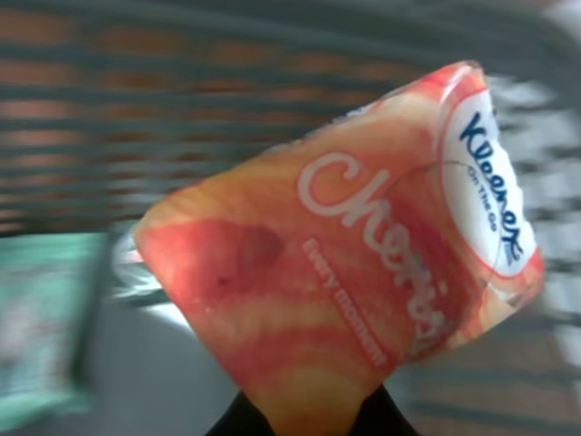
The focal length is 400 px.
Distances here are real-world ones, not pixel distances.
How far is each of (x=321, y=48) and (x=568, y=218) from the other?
0.639 ft

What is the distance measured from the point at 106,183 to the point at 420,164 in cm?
21.6

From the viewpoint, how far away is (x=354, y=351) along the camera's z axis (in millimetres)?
67

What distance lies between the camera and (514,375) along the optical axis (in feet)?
0.876

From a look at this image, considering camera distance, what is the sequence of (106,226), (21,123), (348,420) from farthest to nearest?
(106,226) > (21,123) > (348,420)

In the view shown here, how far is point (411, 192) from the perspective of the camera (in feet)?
0.238

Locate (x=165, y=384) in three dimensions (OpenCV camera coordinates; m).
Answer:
(-0.092, 0.123, 0.295)

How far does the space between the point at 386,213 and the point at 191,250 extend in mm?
35

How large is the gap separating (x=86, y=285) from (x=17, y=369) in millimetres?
66

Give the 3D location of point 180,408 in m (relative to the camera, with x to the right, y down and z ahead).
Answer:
(-0.081, 0.140, 0.293)

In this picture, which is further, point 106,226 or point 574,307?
point 106,226

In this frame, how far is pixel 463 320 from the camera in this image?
0.073 metres

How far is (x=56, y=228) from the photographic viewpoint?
28.2 cm

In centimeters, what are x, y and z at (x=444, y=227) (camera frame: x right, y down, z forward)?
(2.9, 0.2, 7.3)

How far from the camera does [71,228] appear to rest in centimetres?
28.7

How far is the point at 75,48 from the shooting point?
0.144 m

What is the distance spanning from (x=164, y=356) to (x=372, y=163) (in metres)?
0.278

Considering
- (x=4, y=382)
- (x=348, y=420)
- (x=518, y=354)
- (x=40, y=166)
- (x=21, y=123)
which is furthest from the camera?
(x=518, y=354)

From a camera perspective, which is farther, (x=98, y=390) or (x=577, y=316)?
(x=98, y=390)

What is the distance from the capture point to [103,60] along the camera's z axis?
0.153 metres

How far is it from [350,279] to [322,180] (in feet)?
0.060

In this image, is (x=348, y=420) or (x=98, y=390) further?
(x=98, y=390)

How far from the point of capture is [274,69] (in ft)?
0.586
